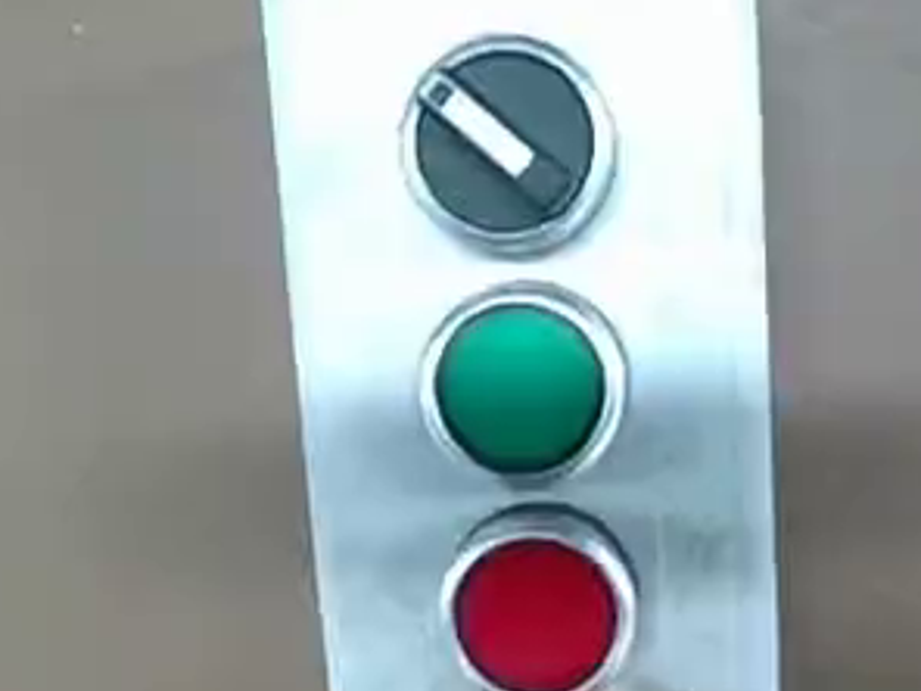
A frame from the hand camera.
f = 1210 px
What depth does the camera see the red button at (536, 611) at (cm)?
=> 17.4 cm
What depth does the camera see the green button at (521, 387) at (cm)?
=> 17.1 cm
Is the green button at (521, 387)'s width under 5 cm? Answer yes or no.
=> yes
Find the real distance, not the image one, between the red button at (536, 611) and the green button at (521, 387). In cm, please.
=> 3.2 cm
